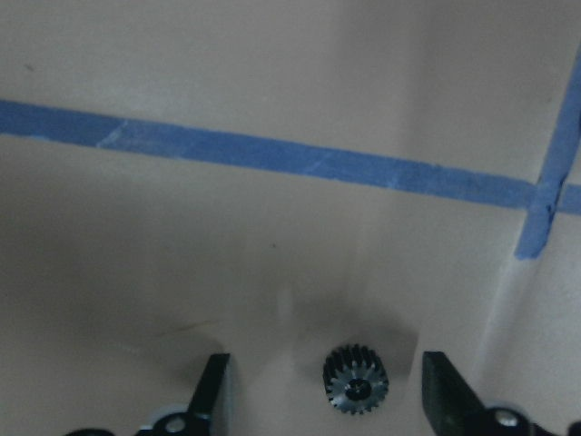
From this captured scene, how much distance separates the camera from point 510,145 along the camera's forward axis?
5.25 inches

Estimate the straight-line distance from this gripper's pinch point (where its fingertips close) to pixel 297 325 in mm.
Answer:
27

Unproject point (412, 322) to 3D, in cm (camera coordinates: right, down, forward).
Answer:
(4.2, 3.6, 14.9)

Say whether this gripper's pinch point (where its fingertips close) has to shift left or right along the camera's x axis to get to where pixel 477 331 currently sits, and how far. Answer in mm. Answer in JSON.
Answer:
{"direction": "right", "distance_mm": 54}

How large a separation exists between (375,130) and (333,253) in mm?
42

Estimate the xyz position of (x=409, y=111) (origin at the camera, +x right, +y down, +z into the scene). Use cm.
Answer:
(3.6, -3.3, 12.9)

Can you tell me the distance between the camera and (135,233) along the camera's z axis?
0.443 feet

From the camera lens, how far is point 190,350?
0.148 meters

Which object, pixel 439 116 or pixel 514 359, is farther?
pixel 514 359

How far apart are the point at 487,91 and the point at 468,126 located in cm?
1.2

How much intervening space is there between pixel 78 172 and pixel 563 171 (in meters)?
0.154

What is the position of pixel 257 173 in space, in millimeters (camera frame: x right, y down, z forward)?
(-11, -14, 132)

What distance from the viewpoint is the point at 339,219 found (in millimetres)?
137

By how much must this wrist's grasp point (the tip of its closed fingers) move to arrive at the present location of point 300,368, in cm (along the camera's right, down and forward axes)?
(-1.0, -0.4, -0.8)

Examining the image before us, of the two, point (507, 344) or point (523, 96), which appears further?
point (507, 344)

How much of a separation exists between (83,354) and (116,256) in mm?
39

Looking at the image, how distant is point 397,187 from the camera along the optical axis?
0.135 meters

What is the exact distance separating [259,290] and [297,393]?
44mm

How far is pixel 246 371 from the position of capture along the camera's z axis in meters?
0.151

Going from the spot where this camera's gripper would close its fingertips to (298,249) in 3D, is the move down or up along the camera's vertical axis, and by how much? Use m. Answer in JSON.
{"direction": "up", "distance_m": 0.048}

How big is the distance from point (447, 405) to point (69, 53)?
150 mm

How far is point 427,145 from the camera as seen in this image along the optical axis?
0.132m

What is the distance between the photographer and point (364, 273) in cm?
14.3

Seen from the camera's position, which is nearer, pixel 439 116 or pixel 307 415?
pixel 439 116

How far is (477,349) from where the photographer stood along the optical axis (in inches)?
6.04
